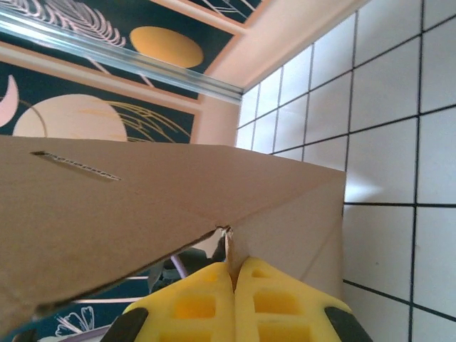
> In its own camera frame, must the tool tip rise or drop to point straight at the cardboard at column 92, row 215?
up
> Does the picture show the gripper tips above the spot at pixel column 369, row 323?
yes
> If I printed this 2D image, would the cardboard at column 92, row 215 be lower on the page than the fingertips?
no
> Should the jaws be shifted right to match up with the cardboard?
no
